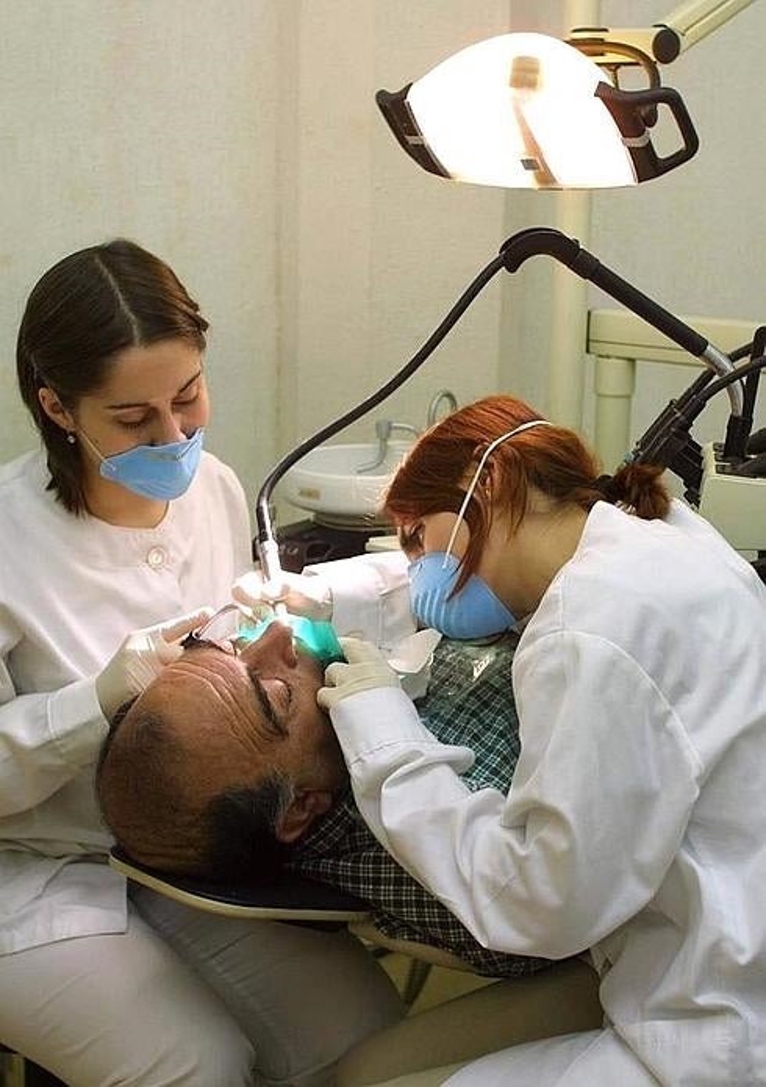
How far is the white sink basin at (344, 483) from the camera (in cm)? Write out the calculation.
Edge pixels: (279, 485), (394, 475)
Actual size ≈ 19.9 cm
Apparent size = sqrt((394 - 279)^2 + (485 - 475)^2) = 115 px
Focal length ≈ 1460 px
Depth = focal length * actual size / apparent size = 1460 * 19.9 / 115 = 252.6 cm
